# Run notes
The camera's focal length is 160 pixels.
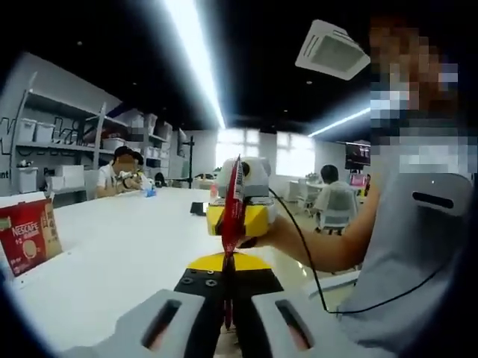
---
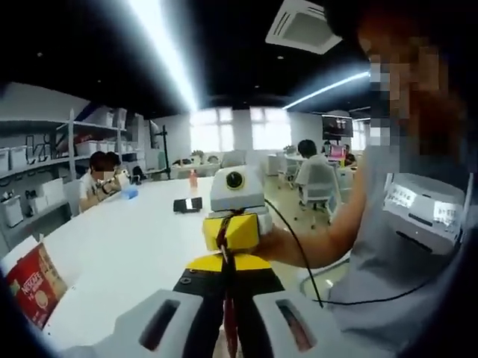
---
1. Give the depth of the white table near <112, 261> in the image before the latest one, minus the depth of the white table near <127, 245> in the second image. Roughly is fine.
-0.2 meters
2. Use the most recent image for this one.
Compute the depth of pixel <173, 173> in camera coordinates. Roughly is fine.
3.2 meters
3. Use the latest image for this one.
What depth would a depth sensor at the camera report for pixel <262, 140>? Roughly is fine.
4.9 meters
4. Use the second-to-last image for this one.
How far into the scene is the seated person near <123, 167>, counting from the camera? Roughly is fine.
1.2 meters
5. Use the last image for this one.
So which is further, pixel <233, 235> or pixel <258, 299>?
Pixel <233, 235>
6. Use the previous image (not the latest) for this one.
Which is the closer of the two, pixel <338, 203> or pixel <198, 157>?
Pixel <338, 203>
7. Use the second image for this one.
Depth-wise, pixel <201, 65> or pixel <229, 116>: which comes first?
Pixel <201, 65>
